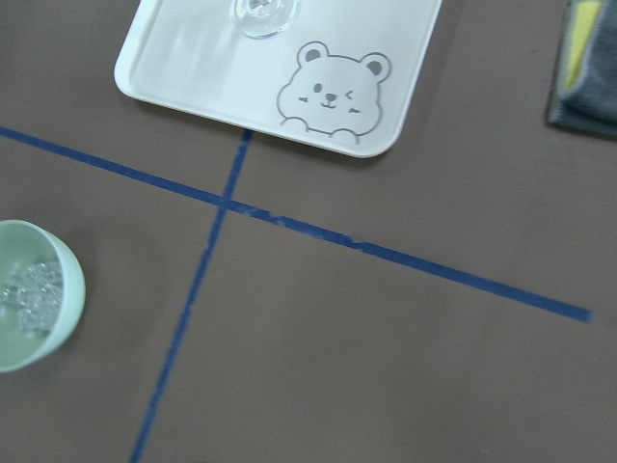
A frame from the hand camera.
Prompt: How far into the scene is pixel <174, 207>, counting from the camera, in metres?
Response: 0.443 metres

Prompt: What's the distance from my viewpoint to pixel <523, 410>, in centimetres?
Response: 34.2 centimetres

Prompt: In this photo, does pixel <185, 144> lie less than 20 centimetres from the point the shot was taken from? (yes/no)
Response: no

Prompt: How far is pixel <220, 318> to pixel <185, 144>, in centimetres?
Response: 17.9 centimetres

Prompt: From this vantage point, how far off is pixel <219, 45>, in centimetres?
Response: 46.1 centimetres

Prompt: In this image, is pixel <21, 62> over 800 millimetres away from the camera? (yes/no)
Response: no

